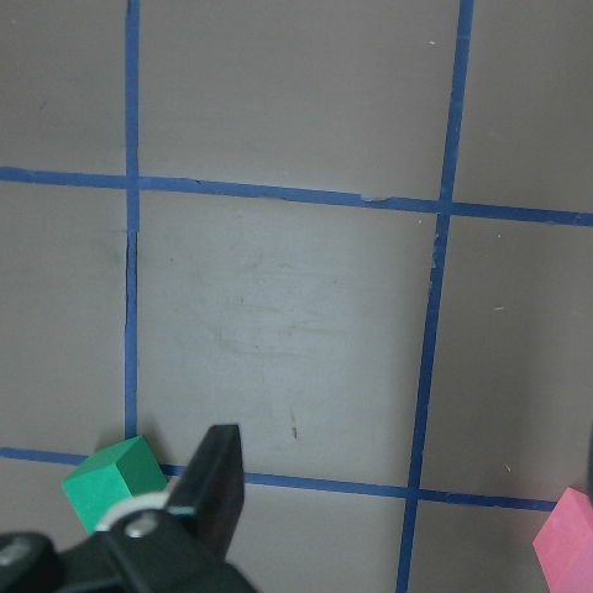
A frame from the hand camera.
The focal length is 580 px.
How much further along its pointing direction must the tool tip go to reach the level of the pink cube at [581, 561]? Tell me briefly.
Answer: Around 21.3cm to go.
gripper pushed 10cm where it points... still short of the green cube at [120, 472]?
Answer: Yes
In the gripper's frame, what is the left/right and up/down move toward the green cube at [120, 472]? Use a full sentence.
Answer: Move 20.3cm left and 14.5cm down to align with the green cube at [120, 472].
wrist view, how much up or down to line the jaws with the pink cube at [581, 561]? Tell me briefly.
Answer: I'd say 19.6cm down.
